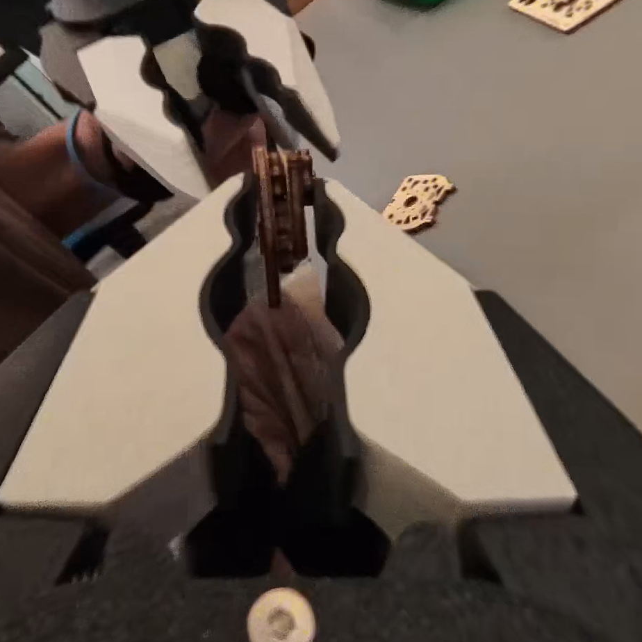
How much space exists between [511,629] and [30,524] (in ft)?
0.163

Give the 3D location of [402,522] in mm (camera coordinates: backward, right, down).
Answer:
(-75, 10, 24)

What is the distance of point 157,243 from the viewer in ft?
0.344

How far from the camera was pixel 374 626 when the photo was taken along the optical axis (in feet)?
0.179

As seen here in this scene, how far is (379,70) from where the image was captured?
1.582 ft

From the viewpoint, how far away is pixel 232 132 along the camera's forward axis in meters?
0.253

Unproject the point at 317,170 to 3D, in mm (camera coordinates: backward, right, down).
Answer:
(-435, -5, -124)

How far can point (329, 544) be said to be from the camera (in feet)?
0.722

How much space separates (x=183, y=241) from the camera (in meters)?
0.106

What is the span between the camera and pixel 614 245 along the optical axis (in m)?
0.243

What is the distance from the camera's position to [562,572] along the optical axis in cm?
6.3

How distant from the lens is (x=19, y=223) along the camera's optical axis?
11.77 inches

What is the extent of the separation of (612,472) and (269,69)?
0.519 ft

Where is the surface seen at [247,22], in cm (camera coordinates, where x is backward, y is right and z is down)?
(-19.2, -2.8, -11.1)
